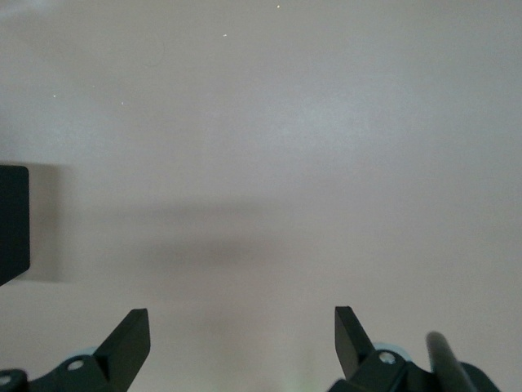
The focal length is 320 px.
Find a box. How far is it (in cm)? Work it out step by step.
Position in the image: (12, 220)
Endpoints: (15, 166), (15, 278)
Size in the image = 278 - 166 = 112 px
True size: about 22.4 cm
Distance from the camera = focal length * true size / size in the image = 320 * 22.4 / 112 = 64.0 cm
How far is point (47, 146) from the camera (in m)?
0.64
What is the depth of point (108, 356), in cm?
11.4
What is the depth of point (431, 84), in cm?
59.5
